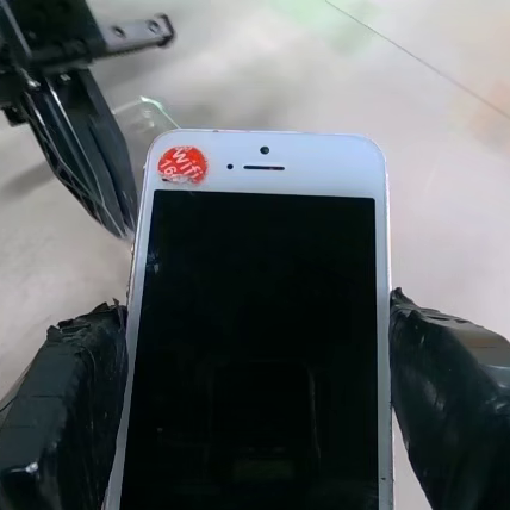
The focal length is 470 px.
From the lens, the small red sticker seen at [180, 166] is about 106 millimeters away.
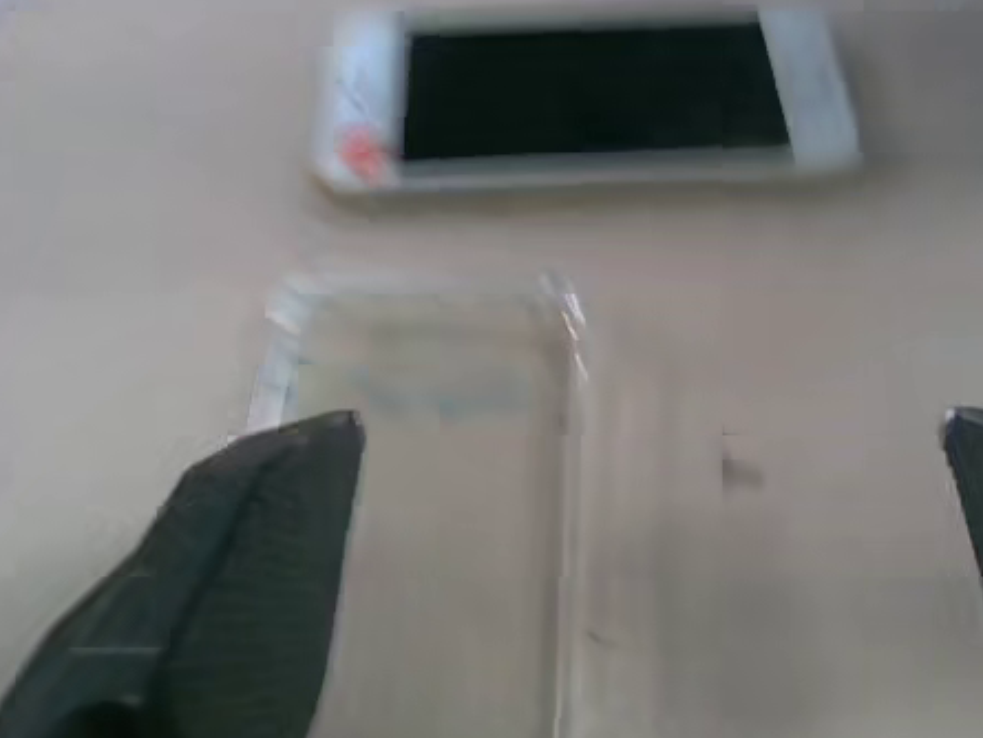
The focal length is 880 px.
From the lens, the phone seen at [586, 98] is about 199 millimeters away.
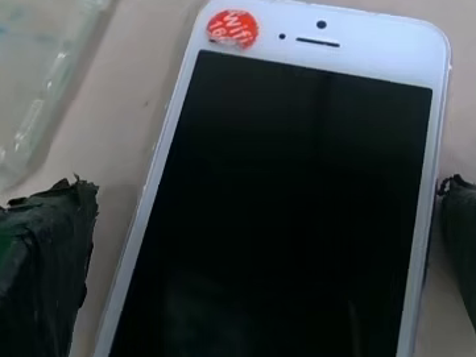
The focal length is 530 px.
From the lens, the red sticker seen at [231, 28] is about 117 millimeters away.
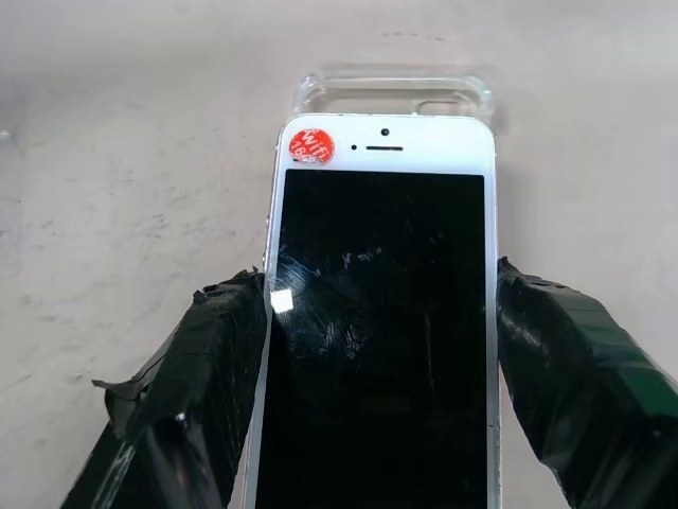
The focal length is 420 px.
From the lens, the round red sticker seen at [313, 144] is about 105 millimeters away.
